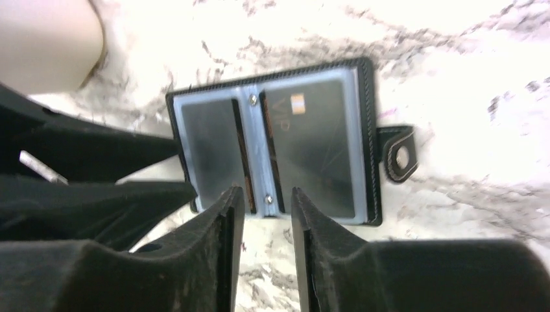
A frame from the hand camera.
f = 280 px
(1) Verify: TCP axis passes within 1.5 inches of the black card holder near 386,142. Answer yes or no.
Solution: No
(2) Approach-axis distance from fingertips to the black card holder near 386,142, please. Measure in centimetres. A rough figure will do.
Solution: Something like 3 centimetres.
